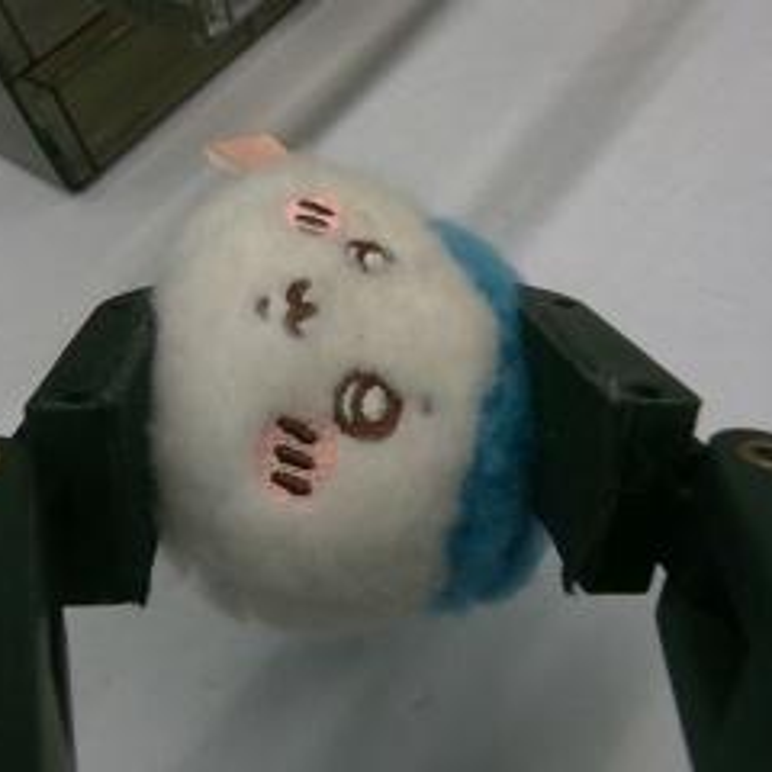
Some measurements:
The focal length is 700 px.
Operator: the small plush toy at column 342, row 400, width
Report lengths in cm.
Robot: 5.1
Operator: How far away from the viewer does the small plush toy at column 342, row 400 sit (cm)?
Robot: 9.0
